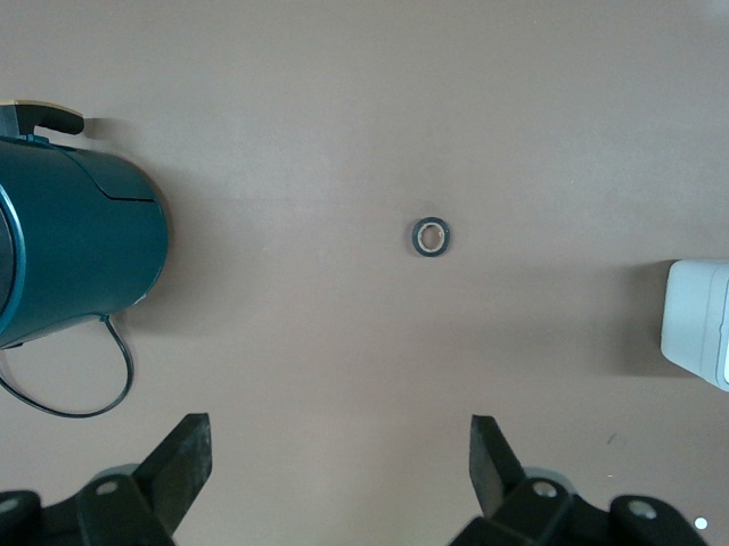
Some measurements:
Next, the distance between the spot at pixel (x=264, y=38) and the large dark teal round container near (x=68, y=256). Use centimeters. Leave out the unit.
37.0
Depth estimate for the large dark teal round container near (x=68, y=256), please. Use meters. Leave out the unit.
0.430
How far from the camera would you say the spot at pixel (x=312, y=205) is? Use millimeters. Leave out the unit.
610
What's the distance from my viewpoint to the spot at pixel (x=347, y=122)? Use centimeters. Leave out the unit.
59.3
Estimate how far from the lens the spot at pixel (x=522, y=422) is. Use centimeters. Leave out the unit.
63.7
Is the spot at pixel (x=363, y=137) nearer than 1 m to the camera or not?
Yes.
